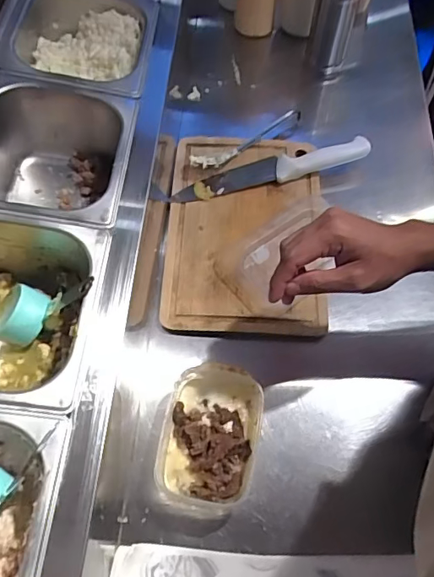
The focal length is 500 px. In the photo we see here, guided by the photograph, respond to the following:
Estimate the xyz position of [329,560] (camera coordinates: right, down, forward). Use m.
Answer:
(0.107, 0.258, 0.479)

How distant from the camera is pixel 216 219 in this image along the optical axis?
2.113 feet

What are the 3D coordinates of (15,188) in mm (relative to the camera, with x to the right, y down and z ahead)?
(-238, -119, 593)

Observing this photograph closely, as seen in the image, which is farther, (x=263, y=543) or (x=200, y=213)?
(x=200, y=213)

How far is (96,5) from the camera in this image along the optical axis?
633 millimetres

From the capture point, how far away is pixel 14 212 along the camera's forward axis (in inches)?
18.25

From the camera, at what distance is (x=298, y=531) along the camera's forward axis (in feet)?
1.641

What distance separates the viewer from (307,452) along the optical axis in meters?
0.534

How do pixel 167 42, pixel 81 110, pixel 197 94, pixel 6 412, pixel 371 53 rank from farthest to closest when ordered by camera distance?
pixel 371 53 → pixel 197 94 → pixel 167 42 → pixel 81 110 → pixel 6 412

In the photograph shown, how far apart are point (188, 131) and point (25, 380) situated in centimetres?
42.3

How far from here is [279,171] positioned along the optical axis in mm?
658

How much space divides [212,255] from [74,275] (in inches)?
7.25

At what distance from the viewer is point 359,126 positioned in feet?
3.923

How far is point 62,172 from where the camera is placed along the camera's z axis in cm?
60.8

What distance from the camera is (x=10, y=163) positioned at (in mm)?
595

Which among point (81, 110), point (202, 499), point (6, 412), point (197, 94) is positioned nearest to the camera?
point (6, 412)

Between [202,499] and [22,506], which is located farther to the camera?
[202,499]

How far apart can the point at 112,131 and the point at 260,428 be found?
0.383m

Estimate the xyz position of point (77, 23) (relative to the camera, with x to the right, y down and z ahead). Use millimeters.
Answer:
(-185, -352, 657)

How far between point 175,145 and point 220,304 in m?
0.261

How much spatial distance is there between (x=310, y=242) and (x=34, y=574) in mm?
315

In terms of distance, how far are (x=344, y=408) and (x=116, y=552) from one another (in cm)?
27.4

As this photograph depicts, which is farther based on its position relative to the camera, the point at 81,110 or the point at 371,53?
the point at 371,53
